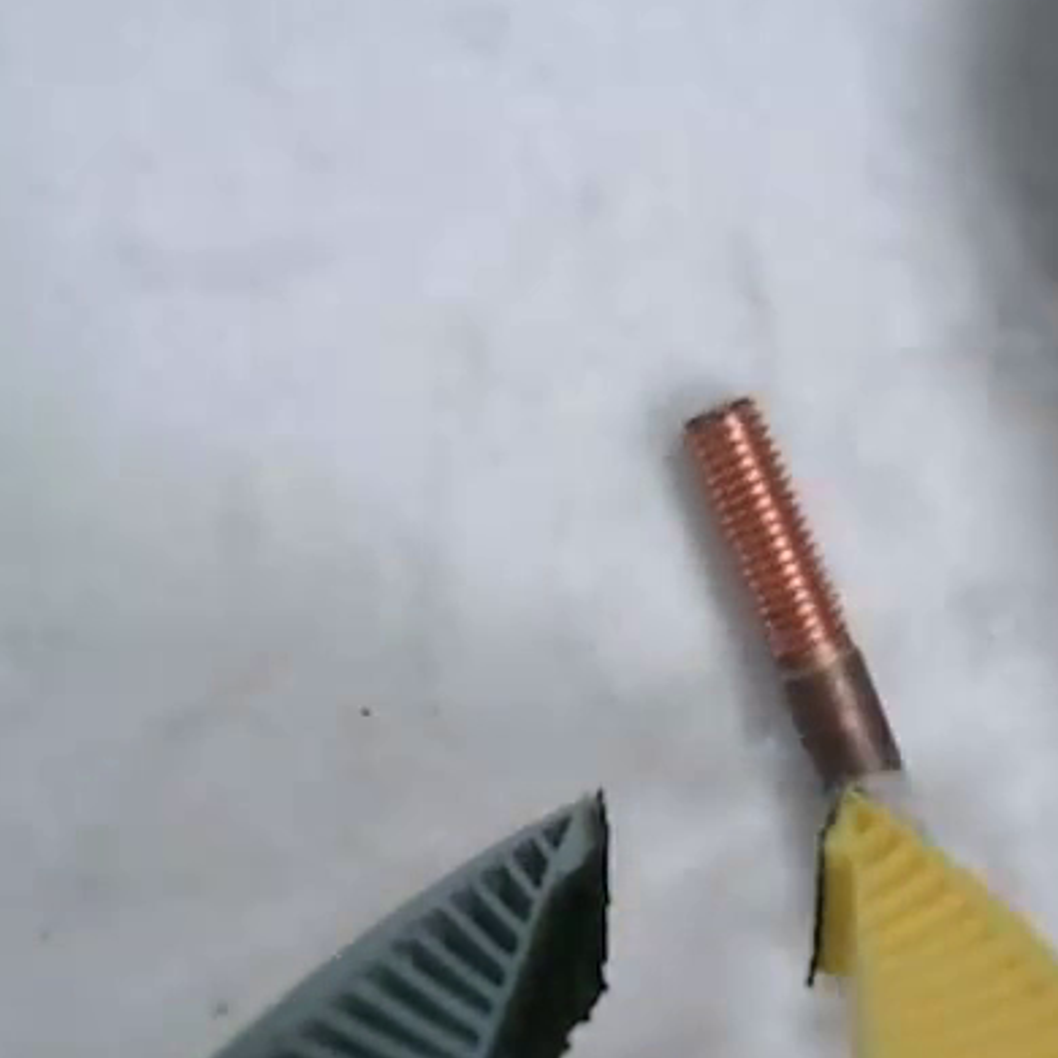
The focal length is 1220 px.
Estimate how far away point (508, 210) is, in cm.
12.9
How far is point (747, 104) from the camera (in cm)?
12.8
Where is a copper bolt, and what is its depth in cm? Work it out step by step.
Location: (836, 714)
Edge pixels: (716, 407), (862, 775)
Apparent size = sqrt((862 - 716)**2 + (775 - 407)**2) = 396 px
Real size ~ 4.3 cm
Distance = focal length * real size / apparent size = 1220 * 4.3 / 396 = 13.2 cm
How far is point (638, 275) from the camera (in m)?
0.130
